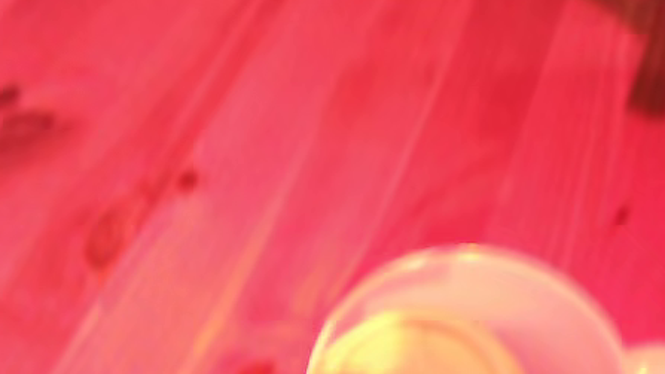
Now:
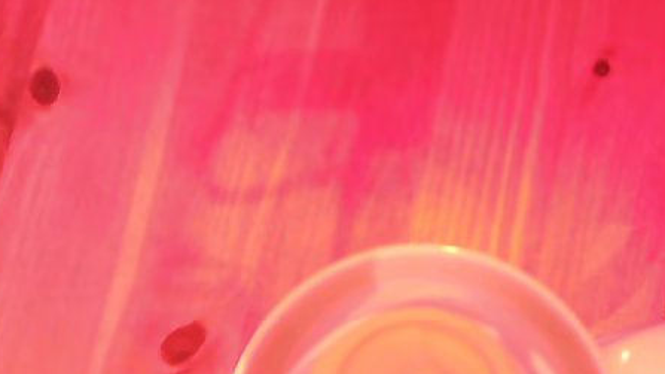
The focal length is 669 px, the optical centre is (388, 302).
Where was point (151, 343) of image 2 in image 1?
[227, 373]
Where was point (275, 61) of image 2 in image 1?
[367, 184]
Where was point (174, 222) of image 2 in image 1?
[266, 285]
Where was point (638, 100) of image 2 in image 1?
[650, 242]
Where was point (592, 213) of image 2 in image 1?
[612, 319]
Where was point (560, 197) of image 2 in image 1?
hidden
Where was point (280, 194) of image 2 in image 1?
[355, 275]
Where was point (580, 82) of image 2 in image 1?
[604, 226]
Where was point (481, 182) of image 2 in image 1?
hidden
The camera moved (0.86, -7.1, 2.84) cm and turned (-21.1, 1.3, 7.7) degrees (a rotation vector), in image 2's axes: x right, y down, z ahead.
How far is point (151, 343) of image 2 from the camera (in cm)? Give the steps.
Match in image 1: (227, 373)
Lens distortion: small
Without the rotation = (227, 373) rotated by (21.1, -1.3, -7.7) degrees = (201, 146)
Parallax in y = 146 - 343 = -197 px
Pixels from centre = 146 - 302 = -156 px
Depth = (focal length × move down - pixels from centre × move ahead) / parallax = (669 × (-7.1) - (-156) × 2.84) / (-197) = (-4749.9 - (-443.04)) / (-197) = -4306.86 / (-197) = 21.9 cm
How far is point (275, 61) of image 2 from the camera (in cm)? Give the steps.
Match in image 1: (367, 184)
Lens distortion: small
Without the rotation = (367, 184) rotated by (21.1, -1.3, -7.7) degrees = (311, -95)
Parallax in y = -95 - 61 = -156 px
Pixels from centre = -95 - 302 = -397 px
Depth = (focal length × move down - pixels from centre × move ahead) / parallax = (669 × (-7.1) - (-397) × 2.84) / (-156) = (-4749.9 - (-1127.48)) / (-156) = -3622.42 / (-156) = 23.2 cm
